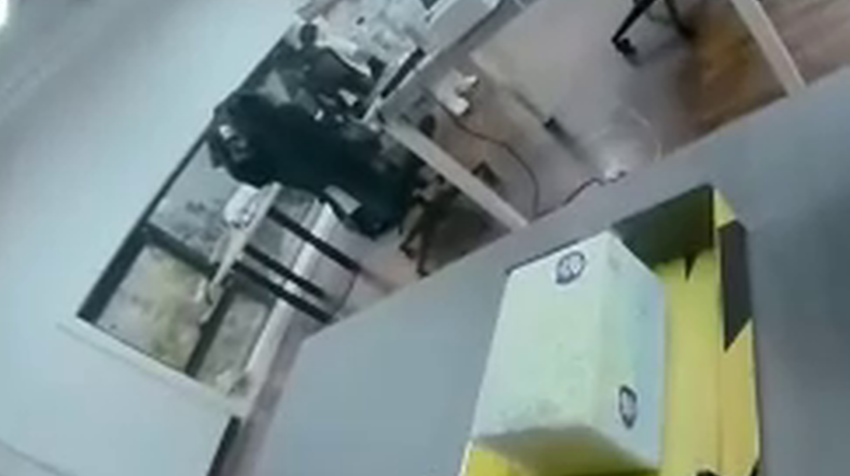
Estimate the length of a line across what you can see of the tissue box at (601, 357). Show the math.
Physical size ≈ 10.4 cm
Endpoints: (491, 353), (662, 360)
Apparent size = √((662 − 491)² + (360 − 353)²) = 171 px
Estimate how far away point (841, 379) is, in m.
0.249
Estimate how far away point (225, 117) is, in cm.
174.3
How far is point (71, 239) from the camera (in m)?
2.897
